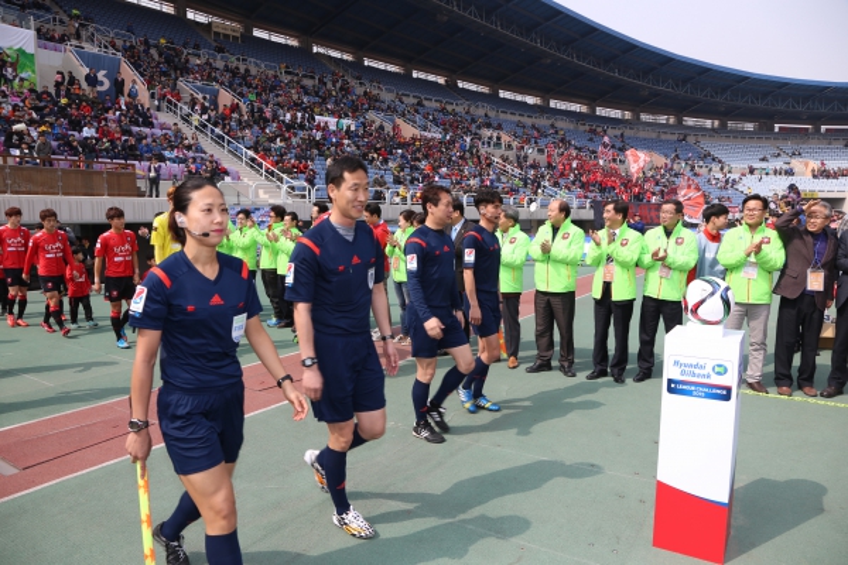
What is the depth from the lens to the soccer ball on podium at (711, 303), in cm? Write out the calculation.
Edges: (682, 301), (734, 301)
Actual size across the view ≈ 27.6 cm
Apparent size = 734 - 682 = 52 px
Focal length ≈ 550 px
Depth = focal length × actual size / apparent size = 550 × 27.6 / 52 = 291.9 cm
